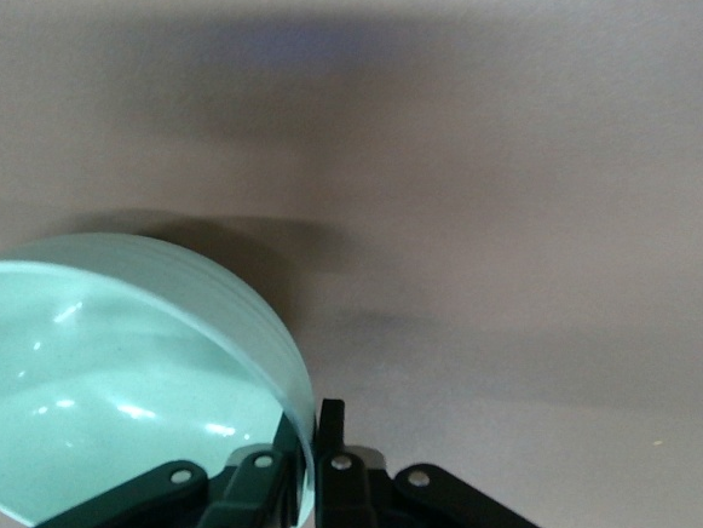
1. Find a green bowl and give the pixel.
(115, 374)
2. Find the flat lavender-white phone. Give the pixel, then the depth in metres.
No flat lavender-white phone in view, so I can't say.
